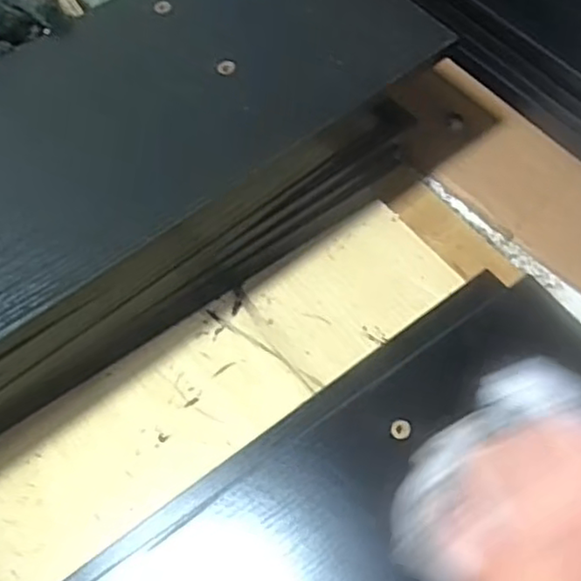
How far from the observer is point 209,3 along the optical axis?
21.63 inches

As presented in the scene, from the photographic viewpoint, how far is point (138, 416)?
51.7 cm

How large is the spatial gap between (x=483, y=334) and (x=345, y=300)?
12.5cm

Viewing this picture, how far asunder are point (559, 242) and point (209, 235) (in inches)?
11.18

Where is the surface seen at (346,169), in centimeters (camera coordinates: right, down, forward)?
(4.6, -9.4, 54.0)

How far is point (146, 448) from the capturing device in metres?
0.501

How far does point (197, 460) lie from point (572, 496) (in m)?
0.274

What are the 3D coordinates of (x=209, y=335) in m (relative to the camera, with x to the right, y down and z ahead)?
(-0.062, 0.036, 0.541)

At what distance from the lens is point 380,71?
49.8 centimetres

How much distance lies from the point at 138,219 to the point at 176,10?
18.8cm

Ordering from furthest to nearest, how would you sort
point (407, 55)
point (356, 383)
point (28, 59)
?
point (28, 59), point (407, 55), point (356, 383)

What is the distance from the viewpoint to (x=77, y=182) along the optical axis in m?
0.483

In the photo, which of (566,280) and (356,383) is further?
(566,280)

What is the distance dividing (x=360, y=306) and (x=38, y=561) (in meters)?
0.291

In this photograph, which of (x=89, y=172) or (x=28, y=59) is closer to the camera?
(x=89, y=172)

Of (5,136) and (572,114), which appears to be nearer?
(5,136)

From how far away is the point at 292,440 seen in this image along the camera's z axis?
438 mm

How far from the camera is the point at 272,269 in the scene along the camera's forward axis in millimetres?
566

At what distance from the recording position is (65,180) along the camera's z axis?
48.3 centimetres

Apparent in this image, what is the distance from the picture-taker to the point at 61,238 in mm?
455

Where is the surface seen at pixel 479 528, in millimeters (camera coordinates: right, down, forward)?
(93, 118, 320)

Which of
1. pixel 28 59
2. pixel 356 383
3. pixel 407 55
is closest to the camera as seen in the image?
pixel 356 383

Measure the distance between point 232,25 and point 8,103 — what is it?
17.2 cm
